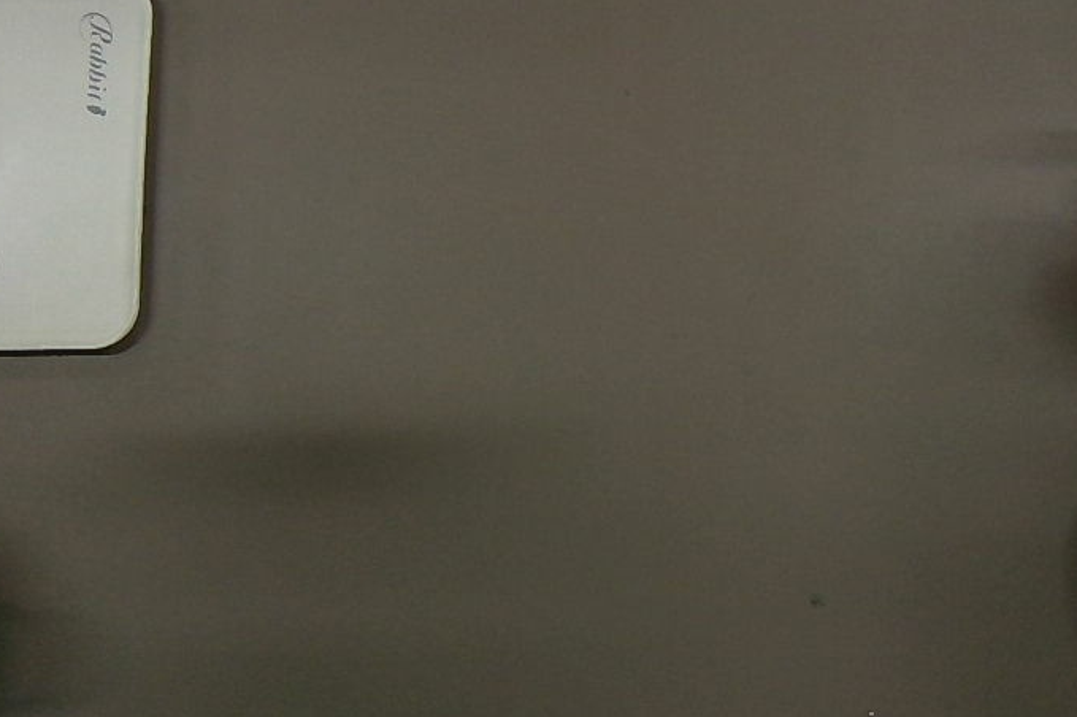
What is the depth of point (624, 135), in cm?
87.8
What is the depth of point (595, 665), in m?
0.832
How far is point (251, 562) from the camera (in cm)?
84.1
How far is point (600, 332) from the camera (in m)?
0.856
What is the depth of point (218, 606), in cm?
83.7
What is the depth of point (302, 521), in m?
0.843
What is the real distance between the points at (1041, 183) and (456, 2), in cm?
49.6
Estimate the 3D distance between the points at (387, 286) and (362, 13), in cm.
22.8
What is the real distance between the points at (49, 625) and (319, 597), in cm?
20.1
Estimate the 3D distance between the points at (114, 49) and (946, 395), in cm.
71.9
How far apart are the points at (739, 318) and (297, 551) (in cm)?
39.0
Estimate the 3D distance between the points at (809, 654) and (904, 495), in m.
0.142
